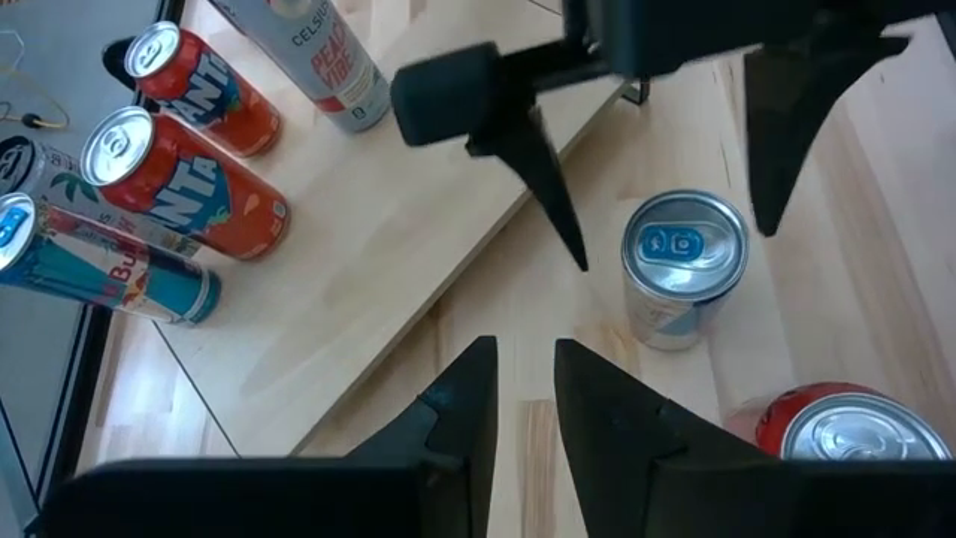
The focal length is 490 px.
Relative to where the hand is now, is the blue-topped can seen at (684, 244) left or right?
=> right
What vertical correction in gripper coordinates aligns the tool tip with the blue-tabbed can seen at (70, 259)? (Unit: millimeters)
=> down by 34
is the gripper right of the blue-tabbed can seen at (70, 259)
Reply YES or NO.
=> YES.
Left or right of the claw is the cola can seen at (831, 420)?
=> right
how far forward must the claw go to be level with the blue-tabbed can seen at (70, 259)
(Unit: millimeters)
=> 173
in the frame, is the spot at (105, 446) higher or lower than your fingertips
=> Lower.
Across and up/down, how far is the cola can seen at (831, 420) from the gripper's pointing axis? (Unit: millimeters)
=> right by 123, then down by 60
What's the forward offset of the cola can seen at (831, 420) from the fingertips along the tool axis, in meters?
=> 0.057
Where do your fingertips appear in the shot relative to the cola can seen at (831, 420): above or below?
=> Above.
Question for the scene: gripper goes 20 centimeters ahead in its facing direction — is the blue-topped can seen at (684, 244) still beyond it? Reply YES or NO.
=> NO.
